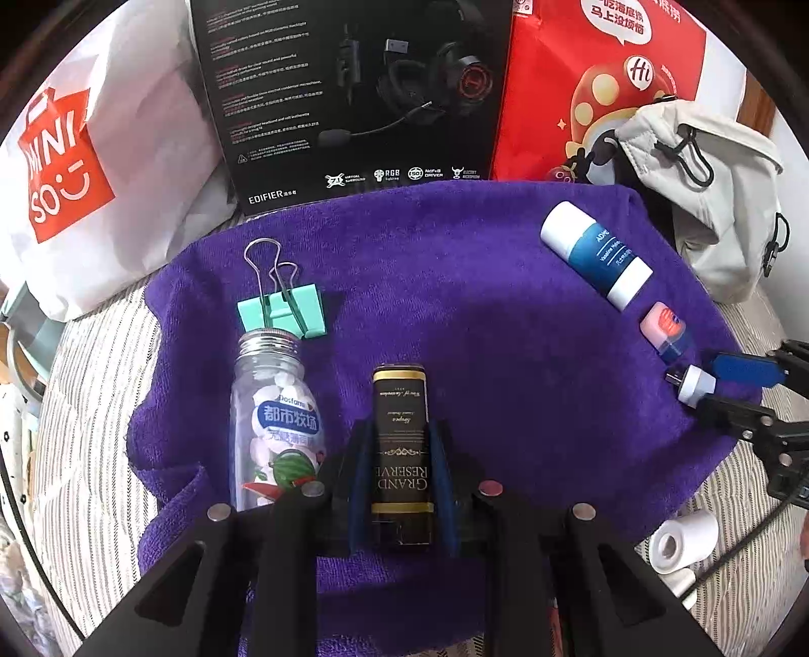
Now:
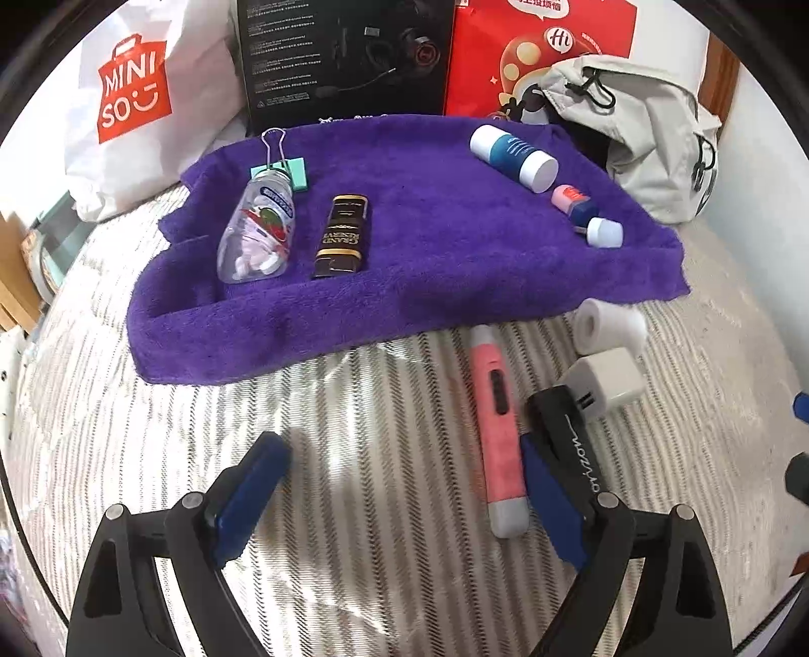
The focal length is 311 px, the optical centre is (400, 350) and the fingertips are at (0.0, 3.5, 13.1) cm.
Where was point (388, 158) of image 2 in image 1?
[435, 256]
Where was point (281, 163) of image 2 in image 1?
[282, 295]
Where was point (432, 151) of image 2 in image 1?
[492, 236]
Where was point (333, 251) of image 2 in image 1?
[397, 509]
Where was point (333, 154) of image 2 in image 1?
[356, 248]
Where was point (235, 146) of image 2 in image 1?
[211, 241]
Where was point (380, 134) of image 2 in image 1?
[421, 213]
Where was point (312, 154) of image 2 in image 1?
[326, 250]
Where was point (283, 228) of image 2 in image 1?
[312, 469]
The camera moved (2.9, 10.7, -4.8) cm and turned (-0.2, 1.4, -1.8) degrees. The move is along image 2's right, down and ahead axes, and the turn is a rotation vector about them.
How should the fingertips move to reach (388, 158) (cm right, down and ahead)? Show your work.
In image 1: (435, 256)
Lens distortion: too large to triangulate
Depth ≈ 22.9 cm
Right of the camera ≈ -1.0 cm
Down from the camera ≈ -16.5 cm
From the fingertips = (right, down, depth) - fingertips = (-1.0, -16.5, 22.9) - (0.0, 3.5, 13.1) = (-1.0, -20.0, 9.8) cm
Is that point where the fingertips would close? no
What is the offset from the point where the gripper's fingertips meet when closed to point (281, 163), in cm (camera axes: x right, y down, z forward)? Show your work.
In image 1: (282, 295)
Lens distortion: too large to triangulate
Depth ≈ 18.6 cm
Right of the camera ≈ -8.7 cm
Down from the camera ≈ -13.8 cm
From the fingertips = (right, down, depth) - fingertips = (-8.7, -13.8, 18.6) - (0.0, 3.5, 13.1) = (-8.7, -17.3, 5.5) cm
Is that point where the fingertips would close? no
